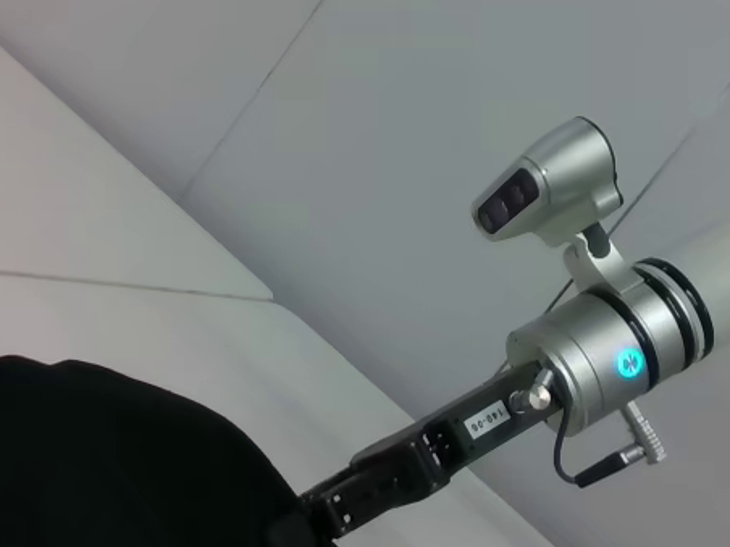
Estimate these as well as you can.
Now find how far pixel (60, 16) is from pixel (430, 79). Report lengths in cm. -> 42.8 centimetres
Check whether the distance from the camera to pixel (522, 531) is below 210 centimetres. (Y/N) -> Y
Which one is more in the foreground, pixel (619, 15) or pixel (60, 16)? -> pixel (619, 15)
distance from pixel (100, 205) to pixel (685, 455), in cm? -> 54.8 centimetres
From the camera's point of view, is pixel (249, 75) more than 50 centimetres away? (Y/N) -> Y
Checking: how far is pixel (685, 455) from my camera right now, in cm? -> 86.7 centimetres
